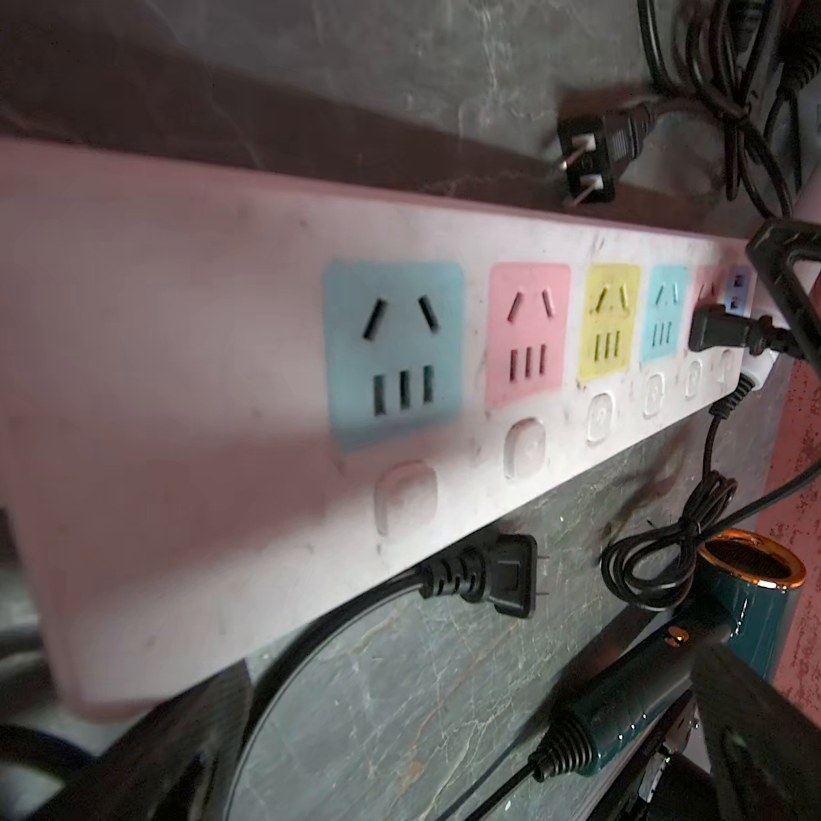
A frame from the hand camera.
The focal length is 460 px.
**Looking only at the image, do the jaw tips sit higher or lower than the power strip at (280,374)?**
lower

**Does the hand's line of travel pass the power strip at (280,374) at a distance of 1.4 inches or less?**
nope

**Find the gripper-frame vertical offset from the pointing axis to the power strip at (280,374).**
up by 2.3 inches

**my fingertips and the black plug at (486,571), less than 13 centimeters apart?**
yep

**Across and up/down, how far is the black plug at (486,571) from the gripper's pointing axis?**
right by 0.2 inches and down by 1.3 inches

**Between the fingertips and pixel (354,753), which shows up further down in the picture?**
pixel (354,753)

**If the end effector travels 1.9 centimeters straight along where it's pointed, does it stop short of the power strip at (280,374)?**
nope

